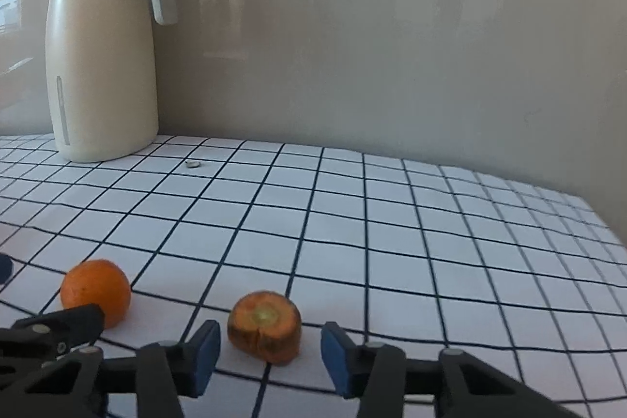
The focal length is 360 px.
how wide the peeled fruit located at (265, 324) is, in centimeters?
Approx. 3.5 cm.
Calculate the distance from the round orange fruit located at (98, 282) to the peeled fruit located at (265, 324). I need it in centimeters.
Approx. 8.8 cm.
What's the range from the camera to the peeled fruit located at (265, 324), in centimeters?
Approx. 16.5 cm.
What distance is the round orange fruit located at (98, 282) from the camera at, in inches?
Approx. 6.7 in.
